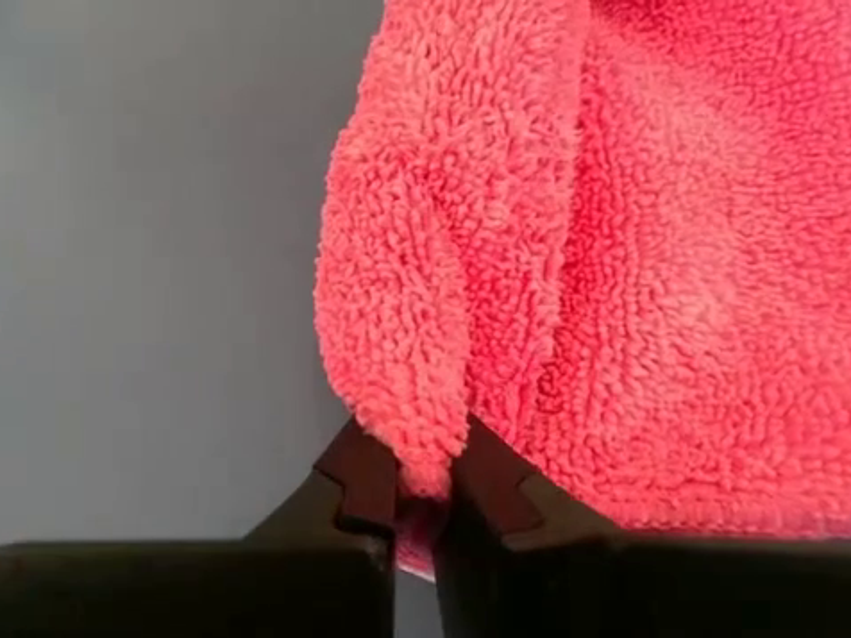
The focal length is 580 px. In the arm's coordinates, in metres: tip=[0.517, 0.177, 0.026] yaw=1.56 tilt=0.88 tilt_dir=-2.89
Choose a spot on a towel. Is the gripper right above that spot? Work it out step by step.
Towel: at (417, 429)
Where the gripper would land: (400, 422)
Error right in the picture ≈ 0.007 m
Error up in the picture ≈ -0.009 m
Picture right, in the arm's axes = (cos(yaw), sin(yaw)) = (cos(1.56), sin(1.56)) = (0.011, 1.000)
Picture up, in the arm's axes = (-sin(yaw), cos(yaw)) = (-1.000, 0.011)
Move = error right × picture right + error up × picture up = 0.007 × (0.011, 1.000) + (-0.009) × (-1.000, 0.011) = (0.009, 0.007) m
Goal = tip + move = (0.517, 0.177) + (0.009, 0.007) = (0.526, 0.184) m
Length of the move = √(0.009² + 0.007²) = 0.011 m
Lined up (within 0.02 m)? 0.011 < 0.02, so yes
